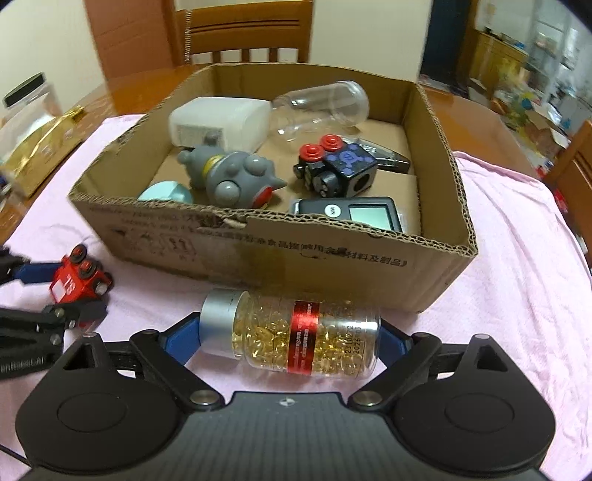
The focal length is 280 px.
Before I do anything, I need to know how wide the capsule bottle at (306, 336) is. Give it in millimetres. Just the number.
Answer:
39
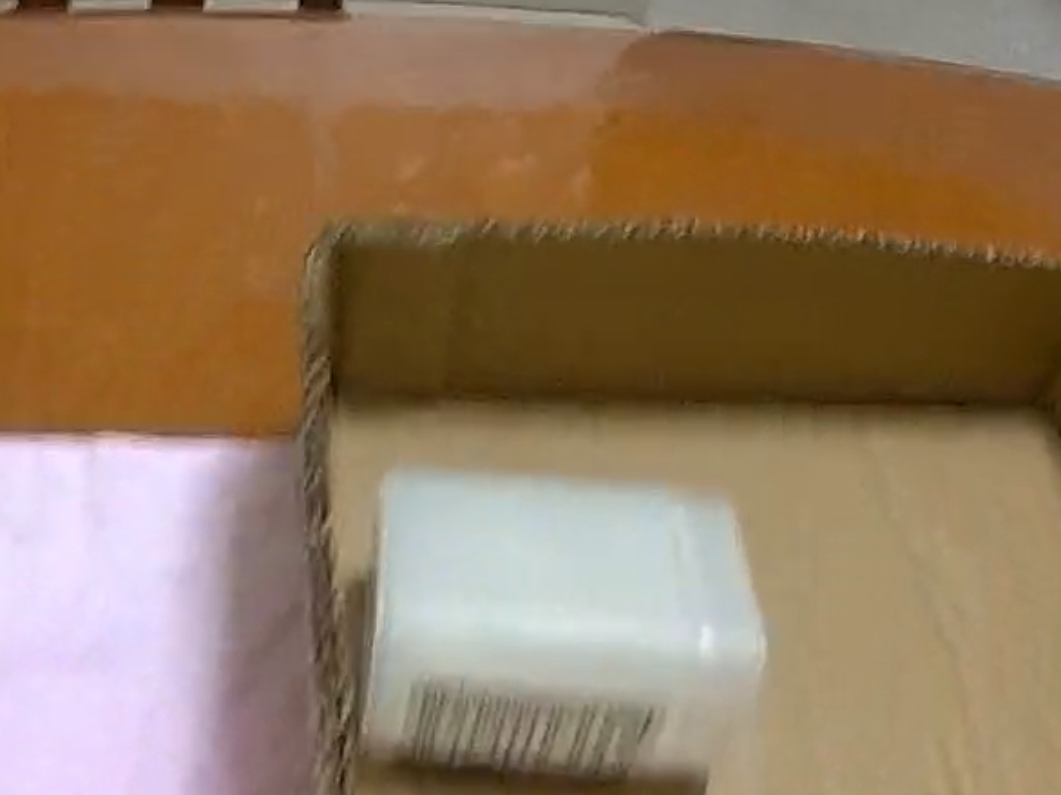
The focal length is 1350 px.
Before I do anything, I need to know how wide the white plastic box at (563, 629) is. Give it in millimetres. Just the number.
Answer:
83
